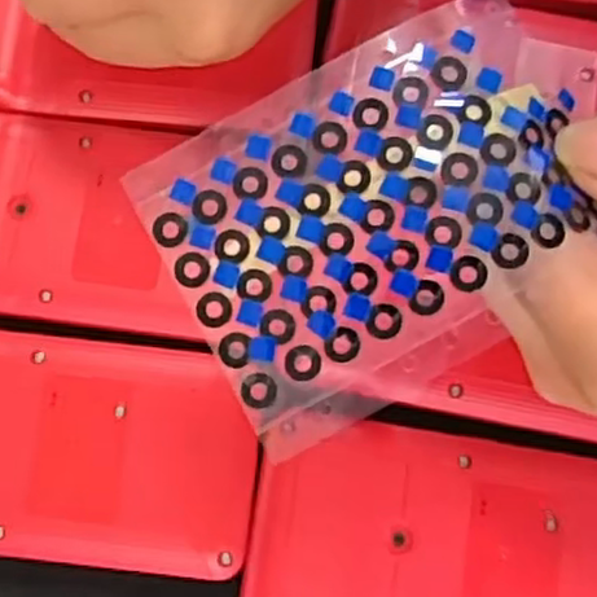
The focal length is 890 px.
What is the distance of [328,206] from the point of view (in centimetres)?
19.1

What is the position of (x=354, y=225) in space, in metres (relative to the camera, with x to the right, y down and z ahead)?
(0.012, -0.015, 0.190)

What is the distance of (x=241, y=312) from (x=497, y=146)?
0.07m

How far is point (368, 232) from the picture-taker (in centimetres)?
19.0

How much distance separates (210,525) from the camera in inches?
9.53

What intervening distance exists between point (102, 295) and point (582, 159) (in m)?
0.14

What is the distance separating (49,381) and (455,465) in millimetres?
116

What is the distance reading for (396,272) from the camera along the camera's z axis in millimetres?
188

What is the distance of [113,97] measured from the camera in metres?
0.27

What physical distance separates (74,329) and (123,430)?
34 millimetres

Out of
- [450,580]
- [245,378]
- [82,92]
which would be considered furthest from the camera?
[82,92]

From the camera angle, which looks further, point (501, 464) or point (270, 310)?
point (501, 464)

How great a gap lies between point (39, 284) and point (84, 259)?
15 mm

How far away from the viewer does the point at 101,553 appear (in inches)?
9.56

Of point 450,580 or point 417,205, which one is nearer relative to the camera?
point 417,205

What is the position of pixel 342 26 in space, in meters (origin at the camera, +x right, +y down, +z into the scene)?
(0.013, -0.084, 0.276)

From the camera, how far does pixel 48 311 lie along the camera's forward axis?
0.26 meters

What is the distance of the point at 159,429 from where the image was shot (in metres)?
0.25

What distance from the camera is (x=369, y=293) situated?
0.19 metres

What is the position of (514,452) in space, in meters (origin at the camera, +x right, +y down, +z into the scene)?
(0.060, 0.043, 0.252)

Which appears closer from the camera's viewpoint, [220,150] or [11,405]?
[220,150]

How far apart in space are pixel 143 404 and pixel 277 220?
0.275 ft

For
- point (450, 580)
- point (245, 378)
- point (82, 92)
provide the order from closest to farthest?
point (245, 378), point (450, 580), point (82, 92)
